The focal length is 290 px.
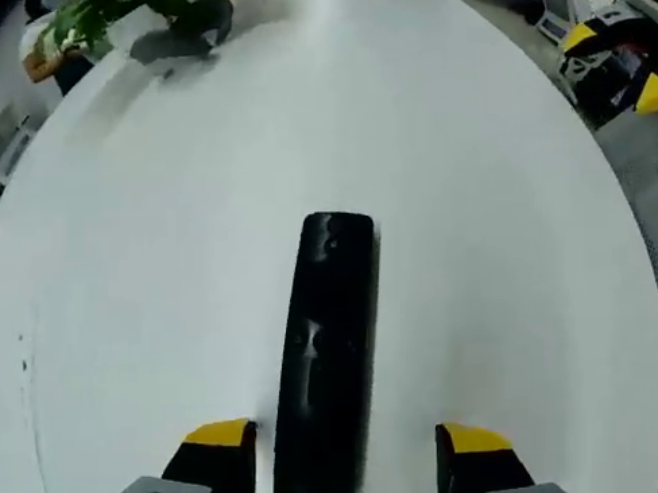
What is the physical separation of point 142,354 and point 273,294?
0.303ft

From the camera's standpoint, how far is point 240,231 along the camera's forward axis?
162mm

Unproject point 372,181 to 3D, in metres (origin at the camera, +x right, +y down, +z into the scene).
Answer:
(0.026, -0.040, 0.169)

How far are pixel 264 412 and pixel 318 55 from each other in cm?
31.5

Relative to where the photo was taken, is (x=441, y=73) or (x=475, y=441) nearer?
(x=475, y=441)

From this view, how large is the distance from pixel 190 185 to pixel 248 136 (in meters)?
0.056

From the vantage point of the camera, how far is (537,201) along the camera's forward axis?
15.4 cm

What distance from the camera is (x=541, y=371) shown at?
0.356ft

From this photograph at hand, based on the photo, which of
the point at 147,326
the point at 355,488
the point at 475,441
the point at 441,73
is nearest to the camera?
the point at 475,441

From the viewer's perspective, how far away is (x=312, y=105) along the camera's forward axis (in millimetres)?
210

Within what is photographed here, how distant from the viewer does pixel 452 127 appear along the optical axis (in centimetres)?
18.8

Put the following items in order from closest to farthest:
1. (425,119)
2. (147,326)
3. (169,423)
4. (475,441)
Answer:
(475,441)
(169,423)
(147,326)
(425,119)

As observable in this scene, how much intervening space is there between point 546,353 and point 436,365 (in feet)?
0.220

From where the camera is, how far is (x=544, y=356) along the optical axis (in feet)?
0.367

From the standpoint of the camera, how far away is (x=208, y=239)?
6.42 inches

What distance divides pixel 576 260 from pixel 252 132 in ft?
0.807

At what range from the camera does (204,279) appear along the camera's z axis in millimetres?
151

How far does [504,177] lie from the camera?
6.45 inches

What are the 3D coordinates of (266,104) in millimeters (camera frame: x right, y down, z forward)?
(-55, -122, 218)

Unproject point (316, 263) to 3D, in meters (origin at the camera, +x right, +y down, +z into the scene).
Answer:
(-0.006, 0.008, 0.133)

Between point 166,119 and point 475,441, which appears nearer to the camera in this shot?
point 475,441

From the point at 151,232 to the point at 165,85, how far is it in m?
0.246

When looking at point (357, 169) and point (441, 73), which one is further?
point (441, 73)
